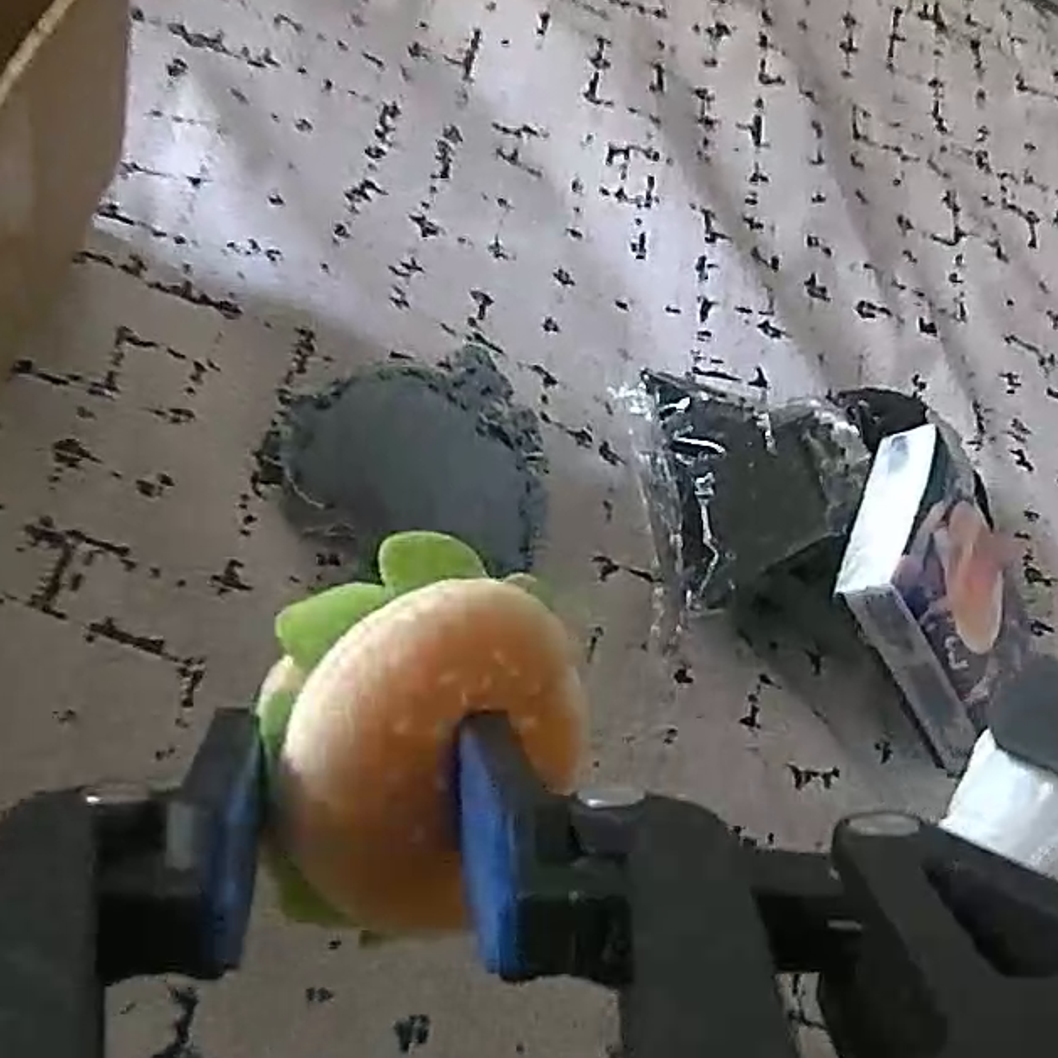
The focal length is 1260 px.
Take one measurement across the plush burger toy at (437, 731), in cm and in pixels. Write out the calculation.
True size: about 3.9 cm
Opposite edges: (262, 739), (587, 725)
Apparent size = sqrt((587 - 262)^2 + (739 - 725)^2) = 325 px
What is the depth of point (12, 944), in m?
0.077
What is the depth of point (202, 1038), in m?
0.212
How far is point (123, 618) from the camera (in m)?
0.257
